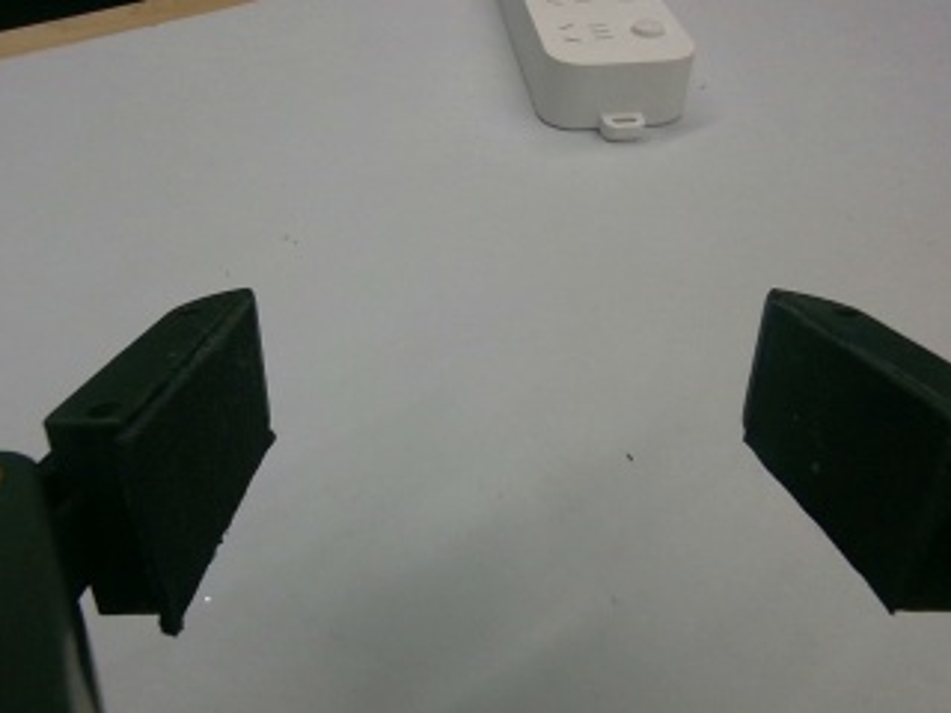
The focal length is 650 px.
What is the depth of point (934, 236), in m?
0.25
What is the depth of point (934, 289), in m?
0.23
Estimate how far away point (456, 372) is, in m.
0.21
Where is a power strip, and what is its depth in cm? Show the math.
Pixel: (604, 51)
Endpoints: (524, 69), (690, 69)
Size in the image = 690 - 524 = 166 px
True size: about 7.7 cm
Depth = focal length * true size / size in the image = 650 * 7.7 / 166 = 30.2 cm
